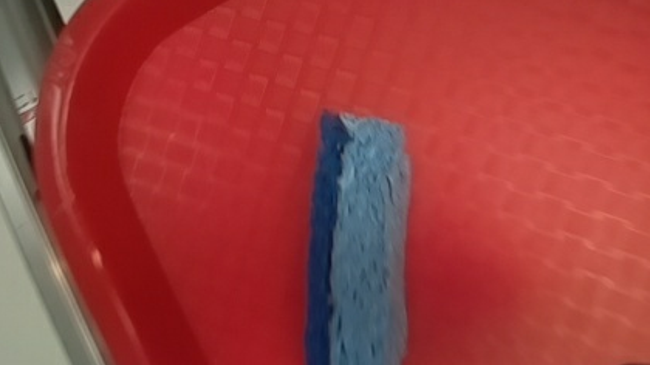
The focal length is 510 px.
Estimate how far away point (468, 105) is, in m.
0.143
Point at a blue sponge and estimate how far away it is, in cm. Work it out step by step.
Location: (356, 254)
Endpoints: (309, 255), (404, 257)
Size in pixels = √((404 - 309)² + (257 - 255)²) = 95 px
Physical size ≈ 2.4 cm
Depth = focal length × physical size / size in pixels = 510 × 2.4 / 95 = 12.9 cm
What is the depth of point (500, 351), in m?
0.143
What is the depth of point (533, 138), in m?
0.141
